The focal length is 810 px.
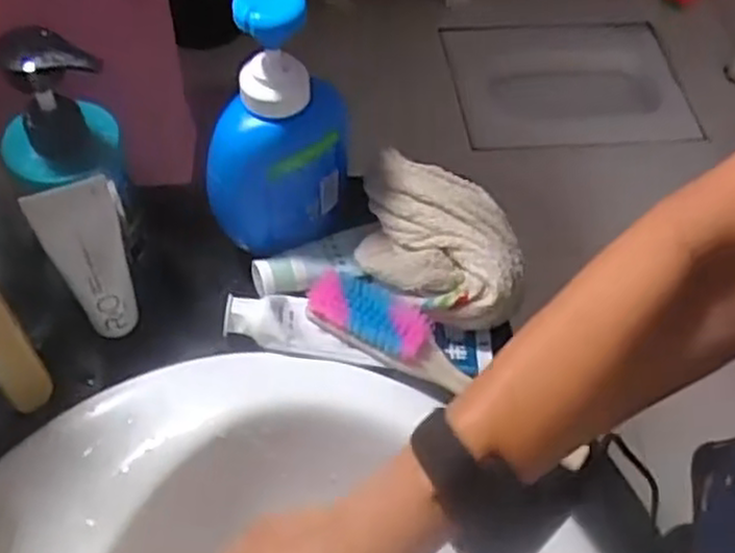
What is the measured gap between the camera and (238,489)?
22.01 inches

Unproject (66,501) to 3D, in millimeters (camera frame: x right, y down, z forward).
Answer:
(-192, 144, 519)

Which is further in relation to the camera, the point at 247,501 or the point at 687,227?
the point at 247,501

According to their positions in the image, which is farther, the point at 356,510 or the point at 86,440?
the point at 86,440

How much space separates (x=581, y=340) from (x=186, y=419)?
1.017 feet

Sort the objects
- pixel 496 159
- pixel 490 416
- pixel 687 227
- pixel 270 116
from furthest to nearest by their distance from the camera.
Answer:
pixel 496 159
pixel 270 116
pixel 490 416
pixel 687 227

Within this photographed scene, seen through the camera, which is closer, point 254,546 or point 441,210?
point 254,546

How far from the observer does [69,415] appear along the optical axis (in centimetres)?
55.0

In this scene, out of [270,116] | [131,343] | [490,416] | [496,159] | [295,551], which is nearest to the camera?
[490,416]

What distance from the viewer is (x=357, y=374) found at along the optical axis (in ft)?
1.92

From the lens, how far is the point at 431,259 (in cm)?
57.9

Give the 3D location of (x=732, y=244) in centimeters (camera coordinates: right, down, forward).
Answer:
(14.3, -1.2, 31.4)

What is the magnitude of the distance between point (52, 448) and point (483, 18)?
1936mm

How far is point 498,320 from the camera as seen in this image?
1.950 ft

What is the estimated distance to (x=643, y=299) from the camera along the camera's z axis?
1.095 ft

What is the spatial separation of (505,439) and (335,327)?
246 mm

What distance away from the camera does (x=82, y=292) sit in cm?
53.3

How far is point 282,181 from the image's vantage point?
0.57 m

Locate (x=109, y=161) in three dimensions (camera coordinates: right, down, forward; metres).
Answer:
(-0.167, -0.075, 0.525)

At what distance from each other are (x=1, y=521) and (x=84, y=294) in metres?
0.15

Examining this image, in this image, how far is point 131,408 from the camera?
55.8 cm

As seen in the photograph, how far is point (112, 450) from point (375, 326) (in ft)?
0.64

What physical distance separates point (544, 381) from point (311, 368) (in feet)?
0.85
